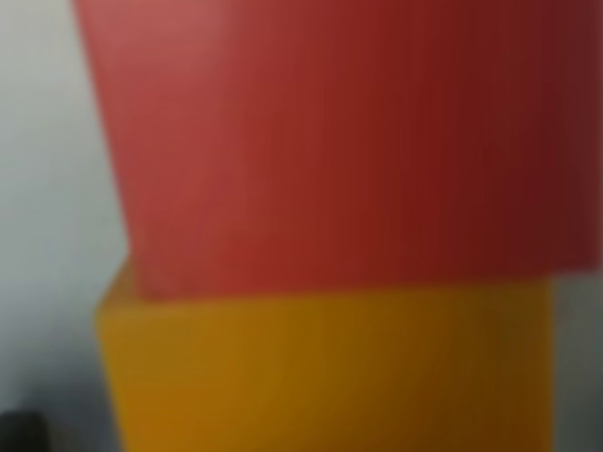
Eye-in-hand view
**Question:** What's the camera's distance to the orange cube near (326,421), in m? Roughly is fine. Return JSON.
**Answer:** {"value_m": 0.09}

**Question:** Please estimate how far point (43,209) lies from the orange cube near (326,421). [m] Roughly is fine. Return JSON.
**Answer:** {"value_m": 0.05}

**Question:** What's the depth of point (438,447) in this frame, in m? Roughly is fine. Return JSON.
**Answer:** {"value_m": 0.09}

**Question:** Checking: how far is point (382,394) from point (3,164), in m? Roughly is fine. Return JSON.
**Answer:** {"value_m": 0.06}

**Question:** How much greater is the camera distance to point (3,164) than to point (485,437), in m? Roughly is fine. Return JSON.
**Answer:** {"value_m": 0.02}

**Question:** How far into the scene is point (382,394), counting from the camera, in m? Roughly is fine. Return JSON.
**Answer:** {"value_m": 0.09}

